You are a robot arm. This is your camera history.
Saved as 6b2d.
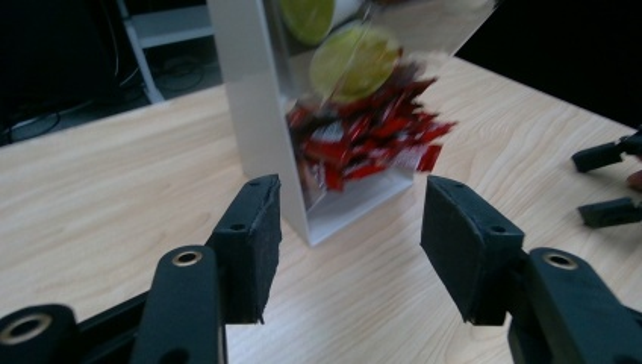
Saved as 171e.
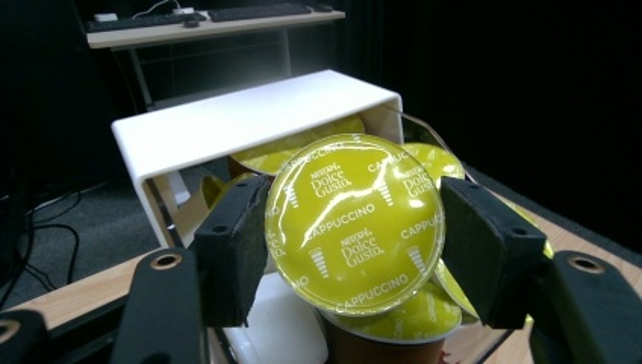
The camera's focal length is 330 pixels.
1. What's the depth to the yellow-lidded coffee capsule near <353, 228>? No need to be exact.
0.09 metres
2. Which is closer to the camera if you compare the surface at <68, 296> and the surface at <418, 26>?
The surface at <68, 296>
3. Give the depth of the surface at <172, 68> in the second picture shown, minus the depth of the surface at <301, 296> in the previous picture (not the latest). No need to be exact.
1.25 metres
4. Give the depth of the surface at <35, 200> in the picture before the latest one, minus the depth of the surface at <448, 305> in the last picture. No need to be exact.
0.20 metres
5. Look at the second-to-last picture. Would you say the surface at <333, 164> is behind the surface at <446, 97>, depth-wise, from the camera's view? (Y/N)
N
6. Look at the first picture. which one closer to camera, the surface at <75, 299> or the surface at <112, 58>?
The surface at <75, 299>
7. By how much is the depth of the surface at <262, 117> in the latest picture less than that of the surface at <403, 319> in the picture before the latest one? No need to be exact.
0.09 metres
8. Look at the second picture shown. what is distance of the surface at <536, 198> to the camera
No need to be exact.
1.06 metres
